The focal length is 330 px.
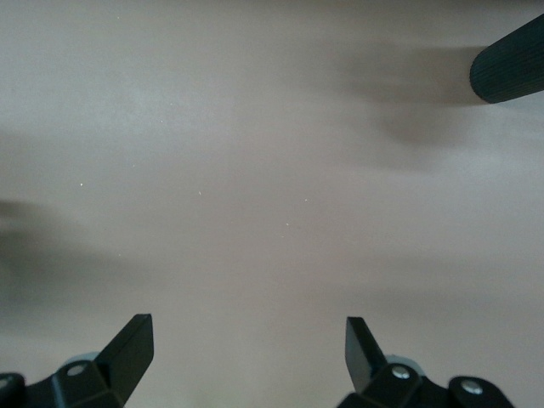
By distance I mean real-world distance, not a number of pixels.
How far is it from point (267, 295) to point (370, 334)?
1.658 ft

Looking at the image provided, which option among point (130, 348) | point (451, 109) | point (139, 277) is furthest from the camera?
point (139, 277)

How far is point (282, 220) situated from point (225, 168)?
138mm

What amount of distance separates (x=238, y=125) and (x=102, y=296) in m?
0.417

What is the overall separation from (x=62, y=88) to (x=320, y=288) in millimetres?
589

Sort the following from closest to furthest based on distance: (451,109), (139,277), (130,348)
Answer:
1. (130,348)
2. (451,109)
3. (139,277)

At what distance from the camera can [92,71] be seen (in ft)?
1.881

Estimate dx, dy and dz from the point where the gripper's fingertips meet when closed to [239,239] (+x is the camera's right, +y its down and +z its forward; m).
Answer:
(-0.053, 0.003, 0.442)

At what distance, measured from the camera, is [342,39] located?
1.819 ft

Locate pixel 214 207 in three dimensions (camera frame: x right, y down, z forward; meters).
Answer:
(-0.108, 0.005, 0.599)

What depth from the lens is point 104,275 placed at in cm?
62.2

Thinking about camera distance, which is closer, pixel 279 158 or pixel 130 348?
pixel 130 348

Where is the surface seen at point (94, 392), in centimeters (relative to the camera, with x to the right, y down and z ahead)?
(-5.3, 5.5, 9.6)

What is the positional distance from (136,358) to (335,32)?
1.879ft

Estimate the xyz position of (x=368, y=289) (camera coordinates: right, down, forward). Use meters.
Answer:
(0.175, 0.157, 0.611)

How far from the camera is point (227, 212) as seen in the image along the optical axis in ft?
1.967

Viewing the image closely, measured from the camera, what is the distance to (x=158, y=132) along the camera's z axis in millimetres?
584

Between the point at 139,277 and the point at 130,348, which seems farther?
the point at 139,277

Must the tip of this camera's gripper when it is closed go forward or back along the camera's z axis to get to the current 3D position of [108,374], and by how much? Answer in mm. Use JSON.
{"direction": "back", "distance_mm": 51}

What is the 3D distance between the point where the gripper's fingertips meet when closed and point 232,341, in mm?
516

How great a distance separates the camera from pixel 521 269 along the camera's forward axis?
0.597m

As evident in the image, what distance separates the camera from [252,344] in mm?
632

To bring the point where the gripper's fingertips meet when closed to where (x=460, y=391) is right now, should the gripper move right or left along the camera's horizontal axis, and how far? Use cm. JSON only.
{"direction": "right", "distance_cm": 6.5}

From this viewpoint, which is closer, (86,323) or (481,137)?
(481,137)

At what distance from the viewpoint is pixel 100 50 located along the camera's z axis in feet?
1.864

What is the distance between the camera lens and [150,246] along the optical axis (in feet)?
2.009

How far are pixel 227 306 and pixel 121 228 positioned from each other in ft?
0.809
